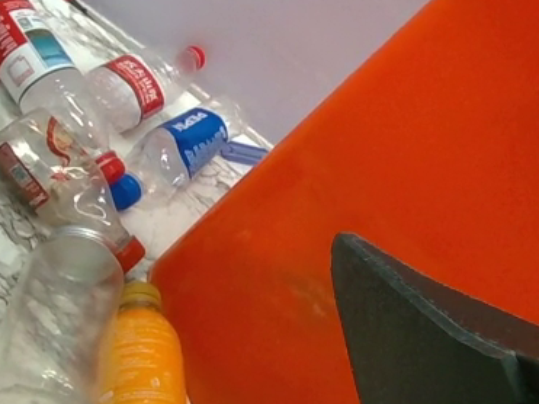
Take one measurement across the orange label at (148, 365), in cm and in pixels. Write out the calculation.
True size ≈ 5.5 cm
Endpoints: (102, 367), (181, 364)
Apparent size = √((181 − 102)² + (367 − 364)²) = 79 px
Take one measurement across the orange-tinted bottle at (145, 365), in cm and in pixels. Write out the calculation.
True size ≈ 5.4 cm
Endpoints: (102, 360), (181, 370)
Apparent size = √((181 − 102)² + (370 − 360)²) = 80 px
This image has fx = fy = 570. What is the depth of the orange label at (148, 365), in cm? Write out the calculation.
Distance = focal length × true size ÷ apparent size = 570 × 5.5 ÷ 79 = 39.7 cm
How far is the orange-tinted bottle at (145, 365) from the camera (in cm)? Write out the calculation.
Distance = focal length × true size ÷ apparent size = 570 × 5.4 ÷ 80 = 38.5 cm
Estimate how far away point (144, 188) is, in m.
0.560
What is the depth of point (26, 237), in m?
0.449
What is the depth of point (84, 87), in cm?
51.8
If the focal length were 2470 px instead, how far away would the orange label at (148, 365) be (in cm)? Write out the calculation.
Distance = focal length × true size ÷ apparent size = 2470 × 5.5 ÷ 79 = 172.0 cm
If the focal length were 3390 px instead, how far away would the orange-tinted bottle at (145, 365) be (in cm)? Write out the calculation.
Distance = focal length × true size ÷ apparent size = 3390 × 5.4 ÷ 80 = 228.8 cm
